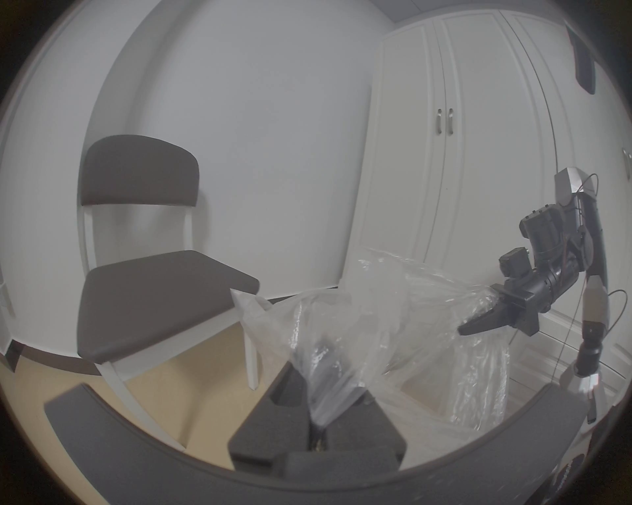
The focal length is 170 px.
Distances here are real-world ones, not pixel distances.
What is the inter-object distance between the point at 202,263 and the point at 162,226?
344 mm

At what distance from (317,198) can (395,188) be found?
44.1cm

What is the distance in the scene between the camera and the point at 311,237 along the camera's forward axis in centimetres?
100.3

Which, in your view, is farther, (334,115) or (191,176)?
(334,115)

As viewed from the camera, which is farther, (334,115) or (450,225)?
(334,115)

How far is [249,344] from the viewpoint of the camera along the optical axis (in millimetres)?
437

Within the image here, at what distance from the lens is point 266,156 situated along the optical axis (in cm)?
71.3

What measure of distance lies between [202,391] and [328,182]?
1.15 metres

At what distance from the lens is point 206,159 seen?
0.57m

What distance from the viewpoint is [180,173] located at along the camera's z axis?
43.5 centimetres

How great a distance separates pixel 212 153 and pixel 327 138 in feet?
2.01

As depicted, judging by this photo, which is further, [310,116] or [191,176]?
[310,116]

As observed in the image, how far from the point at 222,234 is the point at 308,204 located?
475mm

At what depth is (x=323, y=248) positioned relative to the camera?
107.9 cm

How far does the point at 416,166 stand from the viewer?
1.866ft

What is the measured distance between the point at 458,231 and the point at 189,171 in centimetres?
93.8

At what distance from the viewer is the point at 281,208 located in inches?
33.14

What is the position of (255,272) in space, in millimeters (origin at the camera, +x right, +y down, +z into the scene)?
(-315, 103, 857)

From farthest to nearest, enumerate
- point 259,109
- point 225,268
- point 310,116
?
1. point 310,116
2. point 259,109
3. point 225,268

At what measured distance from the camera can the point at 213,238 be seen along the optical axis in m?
0.69

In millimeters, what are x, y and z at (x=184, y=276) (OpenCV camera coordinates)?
(-312, 56, 338)

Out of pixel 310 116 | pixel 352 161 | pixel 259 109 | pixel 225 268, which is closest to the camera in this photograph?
pixel 225 268

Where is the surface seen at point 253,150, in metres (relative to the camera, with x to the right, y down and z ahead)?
(-0.281, -0.466, 0.672)
